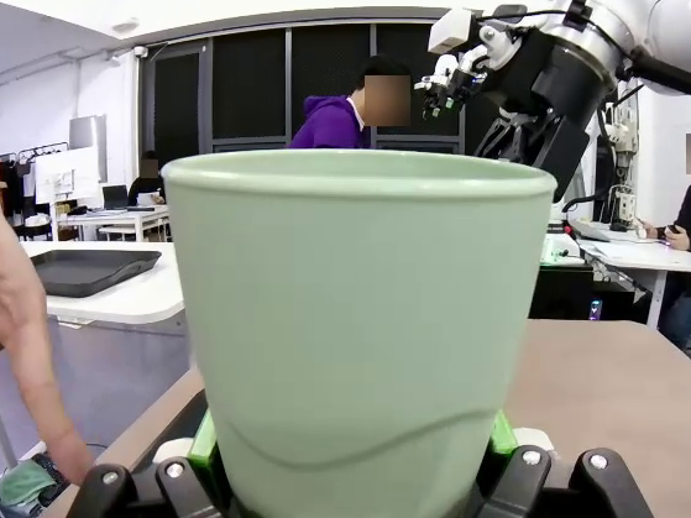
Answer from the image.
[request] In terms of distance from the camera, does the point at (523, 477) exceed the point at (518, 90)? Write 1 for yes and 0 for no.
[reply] 0
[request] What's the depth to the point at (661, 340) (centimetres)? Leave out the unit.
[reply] 49.5
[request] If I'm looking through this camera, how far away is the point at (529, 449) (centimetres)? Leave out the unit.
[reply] 9.9
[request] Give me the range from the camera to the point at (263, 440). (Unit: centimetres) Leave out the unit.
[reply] 8.1
